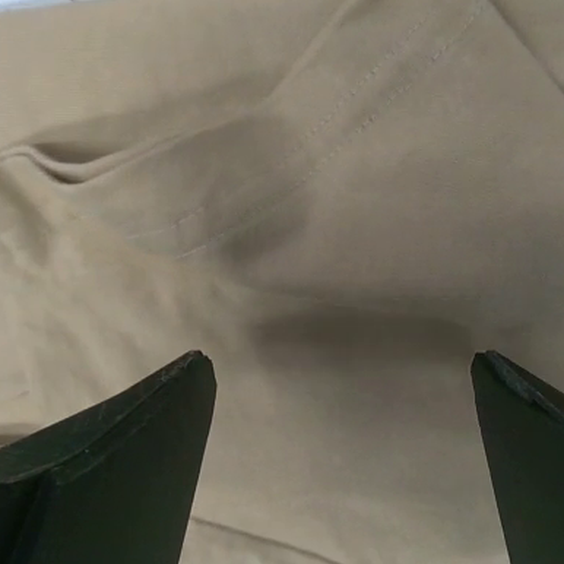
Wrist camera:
Measured only along the gripper's pointing direction, how far away from the fingertips is the cloth at 430,154? No need to be exact. Reply in plain English. -> Around 4 cm forward.
Quick one: lateral offset from the jaws to the cloth at 430,154? No need to be exact. Reply in plain English. -> From here, 2 cm right.
